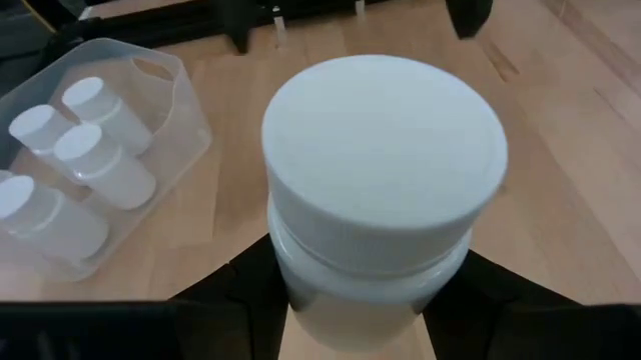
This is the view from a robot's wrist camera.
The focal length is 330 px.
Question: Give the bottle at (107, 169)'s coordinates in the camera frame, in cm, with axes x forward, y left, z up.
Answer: (24.3, 16.3, 1.0)

